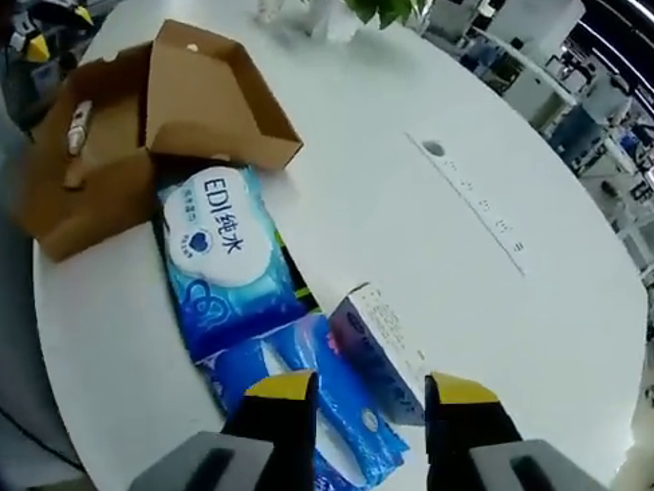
Operator: From the viewpoint of this shot, is point (400, 126) under 200 mm away?
1: No
2: Yes
Robot: 1
Operator: Say how far point (400, 126) is from point (520, 91).
1: 1351 mm
2: 641 mm
3: 6002 mm
4: 2848 mm
Robot: 4
Operator: Determine the distance from point (607, 181) to point (408, 264).
1: 1036 mm
2: 1737 mm
3: 4885 mm
4: 2913 mm
Robot: 4
Operator: what is distance of point (607, 181) to the camera
1: 1619 mm
2: 2827 mm
3: 531 mm
4: 927 mm
Robot: 1
Operator: Does the camera see point (416, 433) from a shorter distance than point (520, 91)?
1: No
2: Yes
Robot: 2
Operator: Depth difference? point (575, 149) vs. point (408, 264).
1: 913 mm
2: 1370 mm
Robot: 2
Operator: How far into the scene is point (353, 302), counting from the camera?
1: 192 mm
2: 127 mm
Robot: 1
